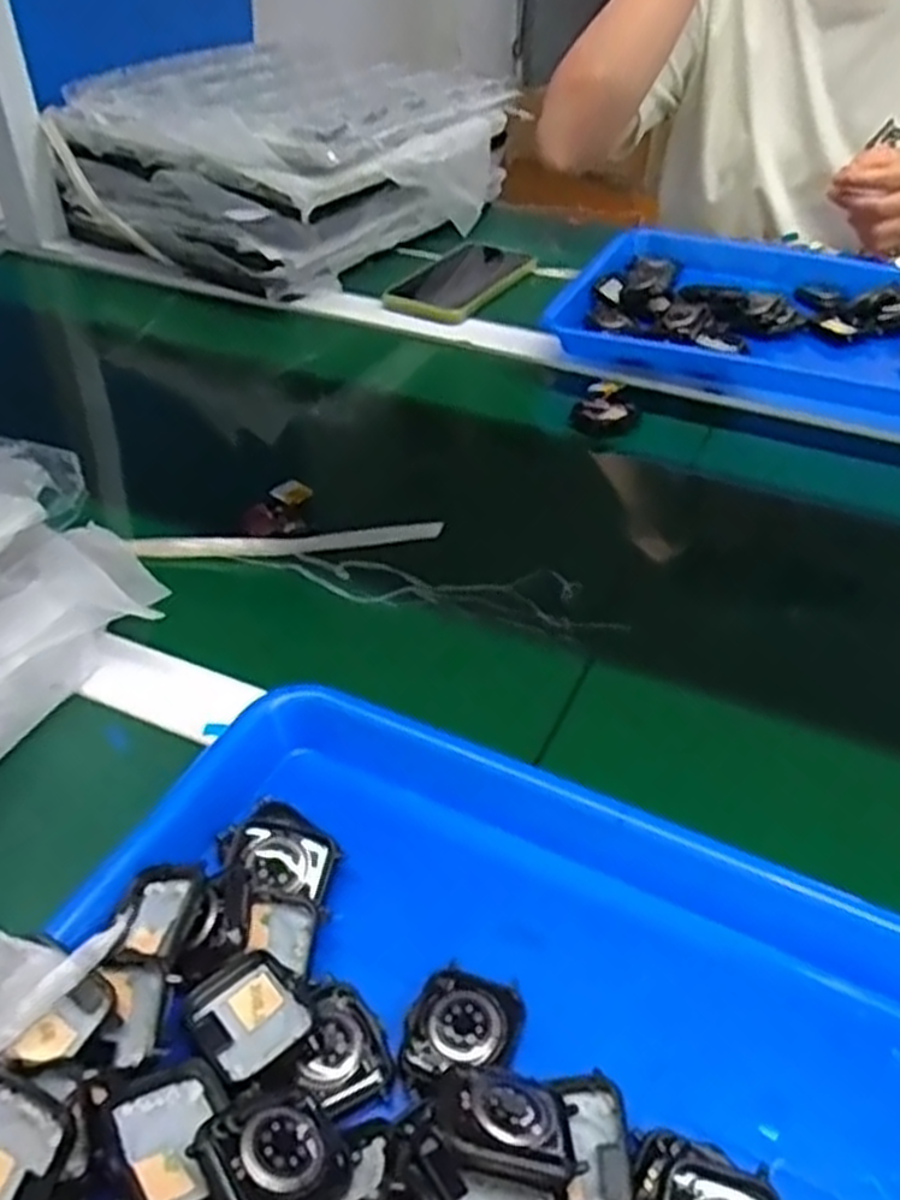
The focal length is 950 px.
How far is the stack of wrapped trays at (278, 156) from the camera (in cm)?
93.6
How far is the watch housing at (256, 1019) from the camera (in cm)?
33.3
